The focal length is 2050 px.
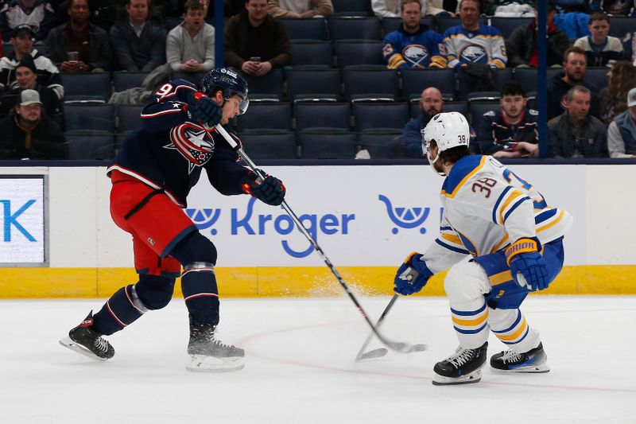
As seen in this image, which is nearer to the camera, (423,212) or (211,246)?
(211,246)

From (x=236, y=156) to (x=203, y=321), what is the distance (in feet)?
3.49

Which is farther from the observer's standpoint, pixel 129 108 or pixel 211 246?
pixel 129 108

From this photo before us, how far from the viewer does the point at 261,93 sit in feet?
40.9

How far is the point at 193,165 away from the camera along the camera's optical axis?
25.4 feet

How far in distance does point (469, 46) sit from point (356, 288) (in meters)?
2.16

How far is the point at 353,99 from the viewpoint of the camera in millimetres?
12578

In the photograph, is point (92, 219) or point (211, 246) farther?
point (92, 219)

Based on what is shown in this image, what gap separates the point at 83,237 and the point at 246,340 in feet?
9.67

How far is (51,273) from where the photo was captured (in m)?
11.8

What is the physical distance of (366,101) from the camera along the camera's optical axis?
12492mm

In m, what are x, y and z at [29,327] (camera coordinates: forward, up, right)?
(9.73, -0.55, -1.36)

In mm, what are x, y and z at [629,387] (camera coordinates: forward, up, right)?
(6746, -574, 1022)

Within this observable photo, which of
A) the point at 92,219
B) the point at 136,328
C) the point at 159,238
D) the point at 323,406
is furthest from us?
the point at 92,219

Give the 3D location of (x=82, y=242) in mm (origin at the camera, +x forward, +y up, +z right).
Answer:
(11828, -174, -1357)

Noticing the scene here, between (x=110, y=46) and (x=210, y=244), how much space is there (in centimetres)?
553

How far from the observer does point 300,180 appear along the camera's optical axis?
39.3ft

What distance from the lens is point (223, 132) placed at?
25.1 feet

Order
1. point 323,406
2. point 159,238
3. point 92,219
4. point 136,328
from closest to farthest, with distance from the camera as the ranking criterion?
point 323,406, point 159,238, point 136,328, point 92,219

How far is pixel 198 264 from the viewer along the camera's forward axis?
7.25 meters

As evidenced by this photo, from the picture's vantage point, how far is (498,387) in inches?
265

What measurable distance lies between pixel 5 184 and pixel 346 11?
3.29 metres

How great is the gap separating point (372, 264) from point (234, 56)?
159cm
